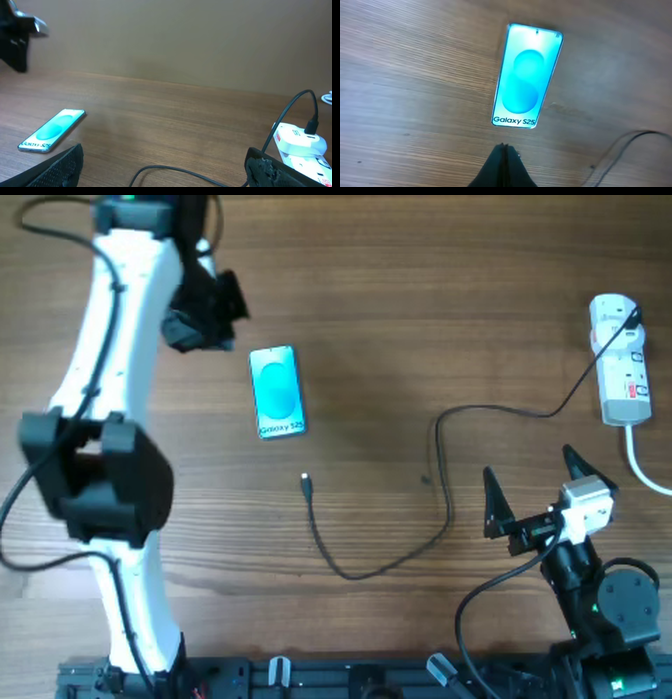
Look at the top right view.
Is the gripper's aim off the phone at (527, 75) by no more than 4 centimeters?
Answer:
yes
